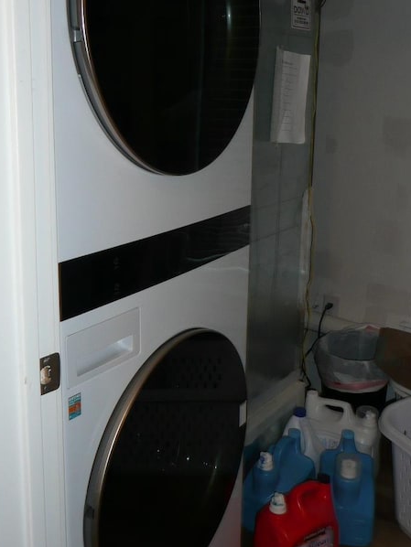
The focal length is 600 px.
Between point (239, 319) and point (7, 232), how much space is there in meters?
0.73

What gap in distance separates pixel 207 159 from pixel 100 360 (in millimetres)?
431

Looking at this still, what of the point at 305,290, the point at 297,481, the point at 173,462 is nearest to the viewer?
the point at 173,462

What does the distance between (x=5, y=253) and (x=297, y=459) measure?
4.36 ft

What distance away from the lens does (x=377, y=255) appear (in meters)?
2.37

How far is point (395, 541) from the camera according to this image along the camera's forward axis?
187 cm

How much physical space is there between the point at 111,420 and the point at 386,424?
1049 mm

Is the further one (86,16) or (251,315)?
(251,315)

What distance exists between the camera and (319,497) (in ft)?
5.60

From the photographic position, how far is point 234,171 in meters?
1.32

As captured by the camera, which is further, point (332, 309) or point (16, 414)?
point (332, 309)

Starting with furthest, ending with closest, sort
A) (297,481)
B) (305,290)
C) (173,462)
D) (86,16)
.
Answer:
(305,290) > (297,481) > (173,462) > (86,16)

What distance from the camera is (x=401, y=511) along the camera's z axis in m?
1.90

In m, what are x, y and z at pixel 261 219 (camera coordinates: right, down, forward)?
(0.17, -0.16, 1.82)

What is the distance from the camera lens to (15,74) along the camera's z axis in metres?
0.77

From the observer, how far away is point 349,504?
6.01 ft

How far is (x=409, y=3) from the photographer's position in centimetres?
210

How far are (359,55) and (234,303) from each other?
4.38ft

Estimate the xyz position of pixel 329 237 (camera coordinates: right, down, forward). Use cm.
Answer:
(51, -15, 248)

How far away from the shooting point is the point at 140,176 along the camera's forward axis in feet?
3.41

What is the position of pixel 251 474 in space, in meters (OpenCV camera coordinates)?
(0.14, 0.60, 1.85)

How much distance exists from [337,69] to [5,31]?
1.81 meters

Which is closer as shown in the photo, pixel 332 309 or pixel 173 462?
pixel 173 462
